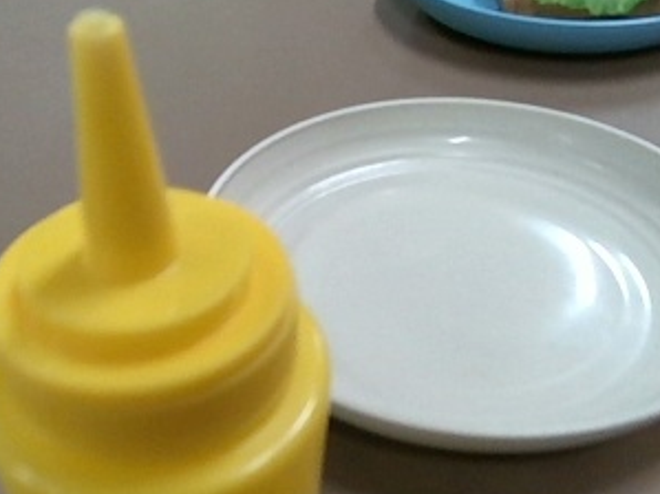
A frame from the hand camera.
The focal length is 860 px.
The spot at pixel <69, 234> vs the spot at pixel <396, 91>, which is nearer the lens?
The spot at pixel <69, 234>.
Distance from camera to the spot at pixel <51, 323>: does it exceed 4cm? Answer yes or no.
Yes.
camera to the spot at pixel <539, 329> distance pls
Round it.
31cm.
What's the z-distance of the spot at pixel <232, 290> from the camera? Round it.
10cm.
